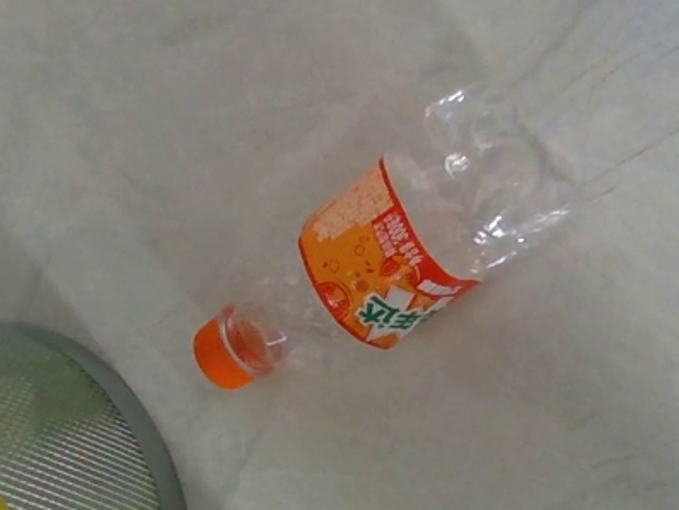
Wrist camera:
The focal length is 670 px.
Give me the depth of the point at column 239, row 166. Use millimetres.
299 millimetres
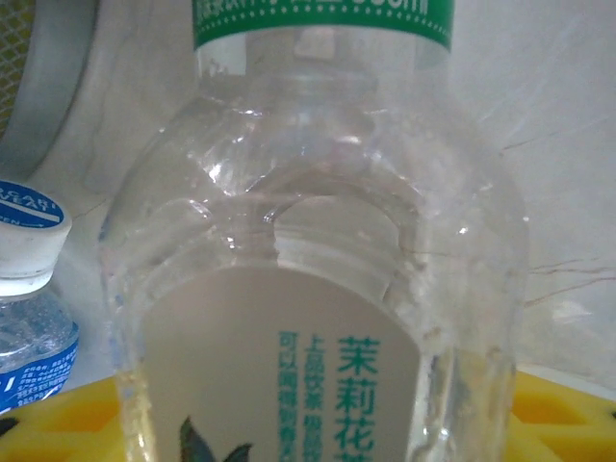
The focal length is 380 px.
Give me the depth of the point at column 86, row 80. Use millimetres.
113 millimetres
